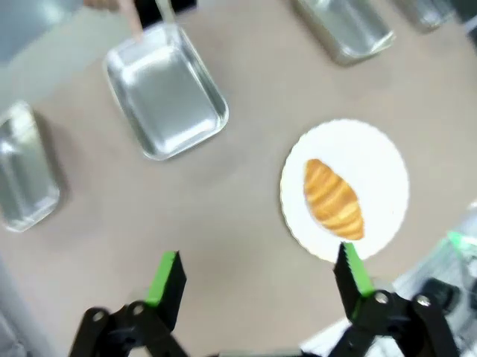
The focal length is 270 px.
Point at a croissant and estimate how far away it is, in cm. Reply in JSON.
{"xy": [333, 204], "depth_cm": 37.0}
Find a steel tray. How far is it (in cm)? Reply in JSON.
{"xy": [173, 104], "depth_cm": 38.7}
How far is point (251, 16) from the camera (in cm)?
41.1
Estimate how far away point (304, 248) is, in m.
0.40
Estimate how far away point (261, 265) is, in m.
0.39
